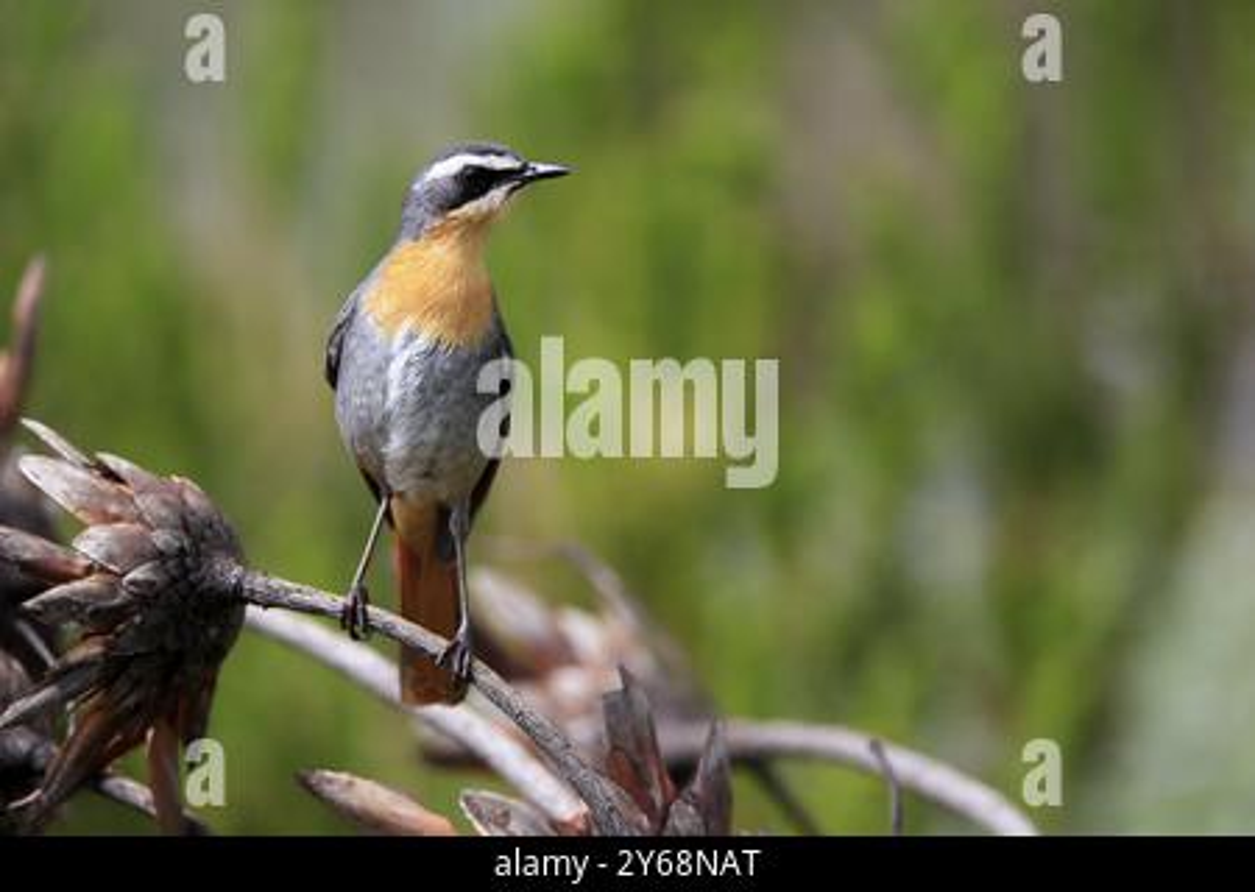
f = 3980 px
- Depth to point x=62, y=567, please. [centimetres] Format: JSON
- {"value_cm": 104.9}
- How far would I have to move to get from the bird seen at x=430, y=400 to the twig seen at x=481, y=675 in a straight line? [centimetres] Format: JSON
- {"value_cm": 14.0}
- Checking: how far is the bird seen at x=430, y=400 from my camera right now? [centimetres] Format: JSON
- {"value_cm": 115.6}
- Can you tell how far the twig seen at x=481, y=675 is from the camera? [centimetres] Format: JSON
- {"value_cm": 103.8}
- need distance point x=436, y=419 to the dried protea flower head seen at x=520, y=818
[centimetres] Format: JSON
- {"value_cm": 12.0}
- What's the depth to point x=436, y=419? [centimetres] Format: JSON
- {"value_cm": 115.3}
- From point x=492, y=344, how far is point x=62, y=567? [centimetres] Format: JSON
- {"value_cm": 17.7}
